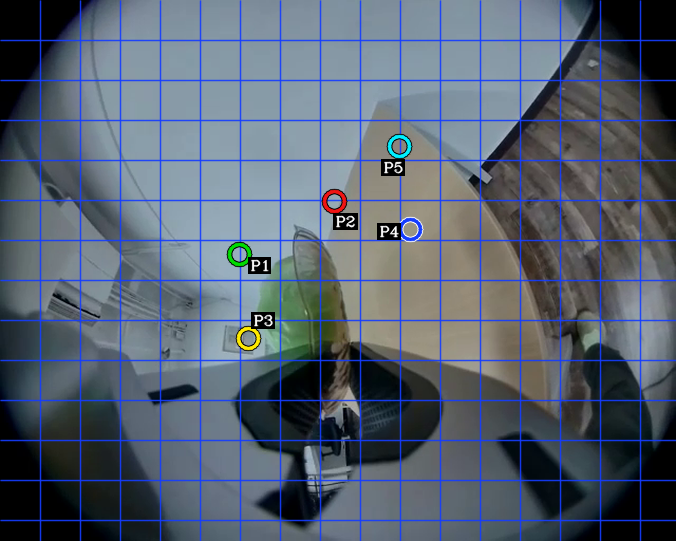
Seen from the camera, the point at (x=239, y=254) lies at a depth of 135.9 cm.
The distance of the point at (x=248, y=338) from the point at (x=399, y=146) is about 326.0 cm.
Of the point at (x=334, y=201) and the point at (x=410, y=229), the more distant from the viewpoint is the point at (x=334, y=201).
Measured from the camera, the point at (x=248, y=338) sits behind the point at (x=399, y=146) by 220.6 cm.
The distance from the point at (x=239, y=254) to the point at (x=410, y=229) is 153.3 cm.
